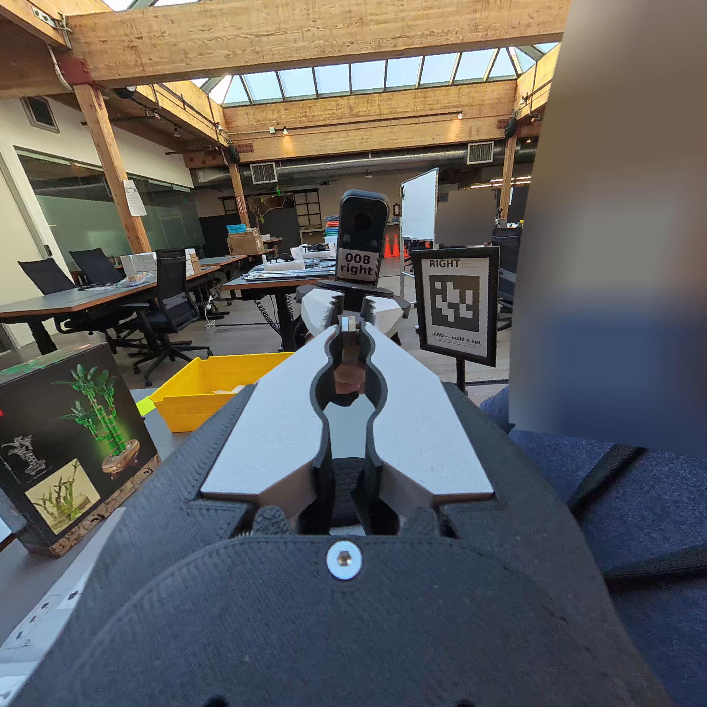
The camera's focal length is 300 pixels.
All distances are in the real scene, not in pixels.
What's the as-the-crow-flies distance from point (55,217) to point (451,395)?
6.56 metres.

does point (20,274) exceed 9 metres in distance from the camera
No.

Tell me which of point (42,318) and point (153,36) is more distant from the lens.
Point (153,36).

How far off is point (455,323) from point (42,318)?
2.65 metres.

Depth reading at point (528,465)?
0.07 metres.

